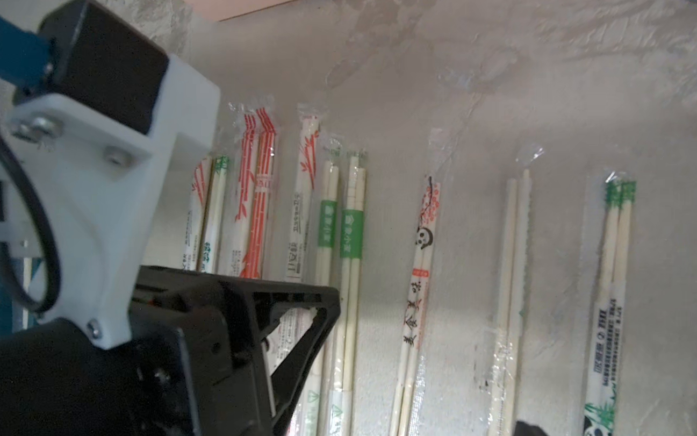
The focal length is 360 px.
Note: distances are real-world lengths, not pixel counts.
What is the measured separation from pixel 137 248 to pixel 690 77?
0.773 ft

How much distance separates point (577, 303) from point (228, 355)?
0.155 metres

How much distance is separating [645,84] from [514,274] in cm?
10.6

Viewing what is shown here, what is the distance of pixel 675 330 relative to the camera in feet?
0.464

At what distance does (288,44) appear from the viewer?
0.278 meters

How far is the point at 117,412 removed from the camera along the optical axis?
0.108 metres

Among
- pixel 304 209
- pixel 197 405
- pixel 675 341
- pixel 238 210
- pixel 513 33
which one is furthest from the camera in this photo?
pixel 238 210

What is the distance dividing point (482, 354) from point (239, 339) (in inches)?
4.83

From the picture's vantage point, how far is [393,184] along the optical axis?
0.219 metres

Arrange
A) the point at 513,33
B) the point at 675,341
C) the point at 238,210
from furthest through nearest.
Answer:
the point at 238,210 → the point at 513,33 → the point at 675,341

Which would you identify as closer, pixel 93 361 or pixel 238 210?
pixel 93 361

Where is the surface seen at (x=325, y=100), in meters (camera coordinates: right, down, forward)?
(-0.013, -0.072, 0.253)

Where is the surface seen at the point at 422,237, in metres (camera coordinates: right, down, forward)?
(0.043, 0.011, 0.201)

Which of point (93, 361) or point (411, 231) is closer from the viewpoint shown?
point (93, 361)

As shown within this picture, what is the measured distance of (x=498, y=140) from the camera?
19.4cm

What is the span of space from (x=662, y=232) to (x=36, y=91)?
0.761 ft

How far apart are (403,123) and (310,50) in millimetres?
92

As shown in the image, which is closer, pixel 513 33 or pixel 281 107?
pixel 513 33

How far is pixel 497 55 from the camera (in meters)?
0.202

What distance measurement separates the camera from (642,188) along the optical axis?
0.515ft

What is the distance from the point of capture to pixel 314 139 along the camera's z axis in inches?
9.83

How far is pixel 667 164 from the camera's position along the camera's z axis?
0.154 meters

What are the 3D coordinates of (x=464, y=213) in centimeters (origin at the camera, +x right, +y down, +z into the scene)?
(6.5, -0.2, 19.6)
